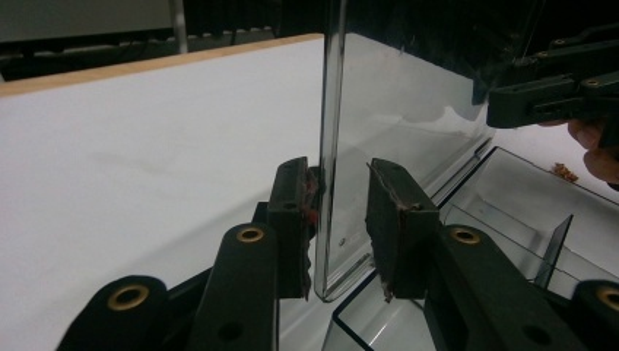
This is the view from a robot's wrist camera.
distance camera point (561, 103)
Answer in meters. No need to be exact. Just the number.
Answer:
0.17
From the camera, how far is point (272, 126) (meters)? No need to be exact. Just the number.
Answer:
0.28
how far away is point (62, 155) from the camera in this shot
Answer in meters. No need to be exact. Just the number.
Answer:
0.22
does point (535, 182) sit further than 0.3 m away from the lens
Reply YES or NO.
Answer:
NO
